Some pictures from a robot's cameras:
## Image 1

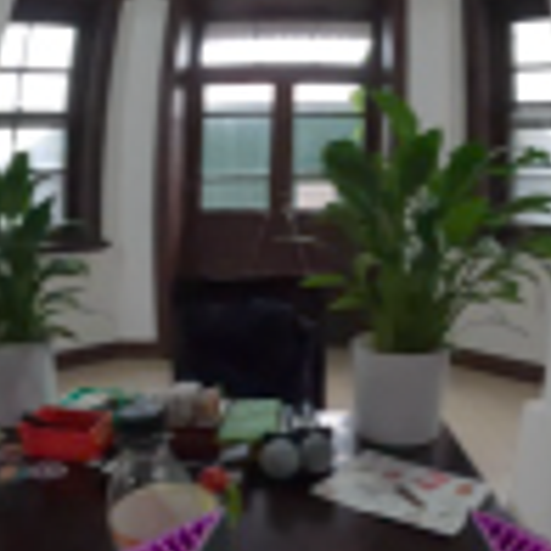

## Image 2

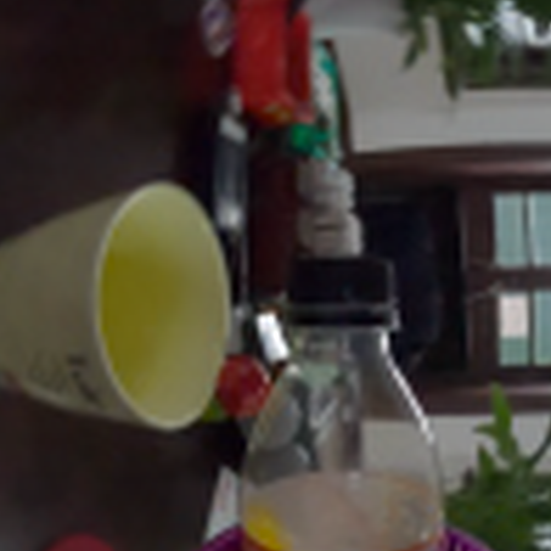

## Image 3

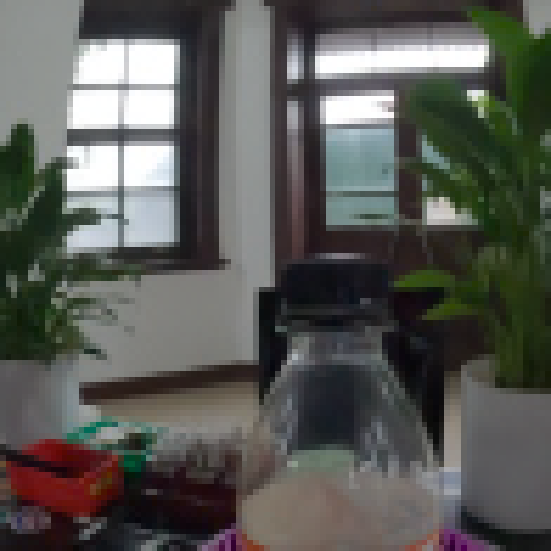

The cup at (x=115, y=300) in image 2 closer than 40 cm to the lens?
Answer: yes
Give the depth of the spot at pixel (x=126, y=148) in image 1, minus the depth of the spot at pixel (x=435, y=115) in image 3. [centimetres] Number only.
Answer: 299
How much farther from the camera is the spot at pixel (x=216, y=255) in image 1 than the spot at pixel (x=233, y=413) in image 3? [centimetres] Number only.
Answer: 99
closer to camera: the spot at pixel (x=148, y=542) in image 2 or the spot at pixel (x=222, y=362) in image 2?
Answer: spot at pixel (x=222, y=362) in image 2
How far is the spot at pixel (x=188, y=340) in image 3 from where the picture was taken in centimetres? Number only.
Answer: 352
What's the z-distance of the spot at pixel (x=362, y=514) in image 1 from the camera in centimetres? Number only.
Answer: 56
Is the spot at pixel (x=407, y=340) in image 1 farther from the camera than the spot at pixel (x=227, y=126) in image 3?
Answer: no
